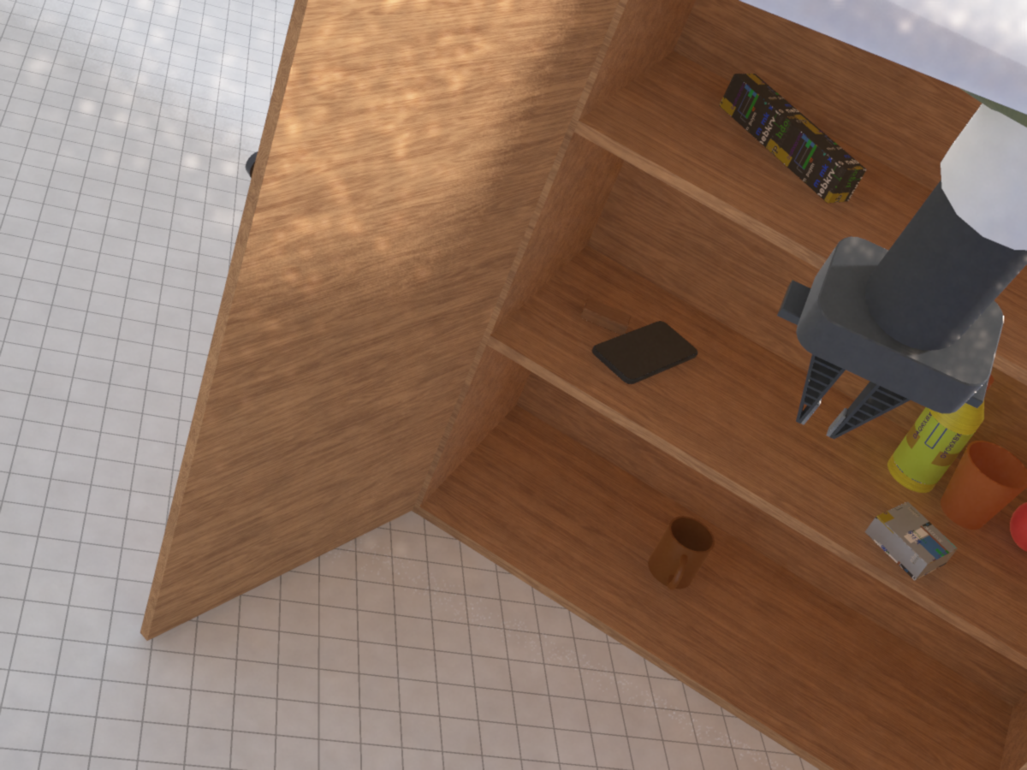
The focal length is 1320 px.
the surface at 861,384 camera depth (centimetres) = 175
the surface at 848,423 → the surface at 861,384 length (centimetres) = 117
closer to viewer the surface at 848,423 vs the surface at 222,57 = surface at 848,423
Distance (the surface at 12,38, the surface at 222,57) (centimetres) = 39
the surface at 960,334 distance from lens (centimetres) = 53
measured depth of the surface at 12,38 (centimetres) = 236
